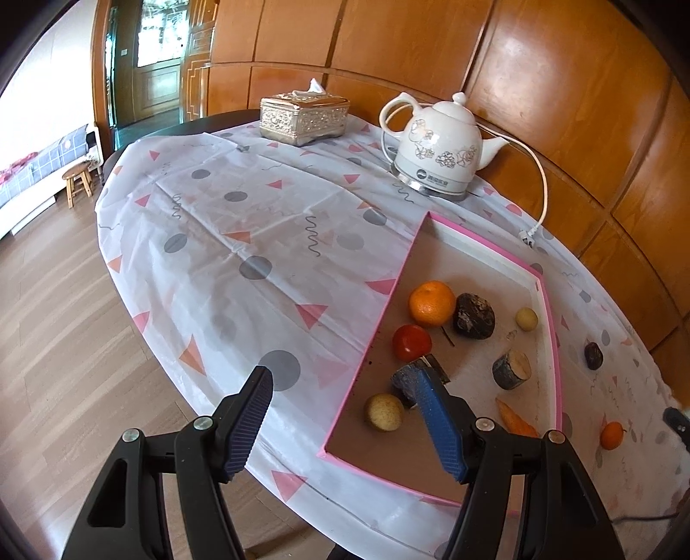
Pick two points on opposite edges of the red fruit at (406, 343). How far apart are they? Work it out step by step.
Actual span ≈ 3.0 cm
Opposite edges: (392, 350), (428, 333)
Span in the image = √((428 - 392)² + (350 - 333)²) = 40 px
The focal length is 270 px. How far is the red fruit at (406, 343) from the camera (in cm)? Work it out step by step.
Distance = focal length × actual span / span in the image = 270 × 3.0 / 40 = 20.2 cm
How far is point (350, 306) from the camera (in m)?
0.227
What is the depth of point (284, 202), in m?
0.314
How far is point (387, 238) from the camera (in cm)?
30.4
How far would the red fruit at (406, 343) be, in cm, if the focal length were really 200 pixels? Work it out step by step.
Distance = focal length × actual span / span in the image = 200 × 3.0 / 40 = 15.0 cm
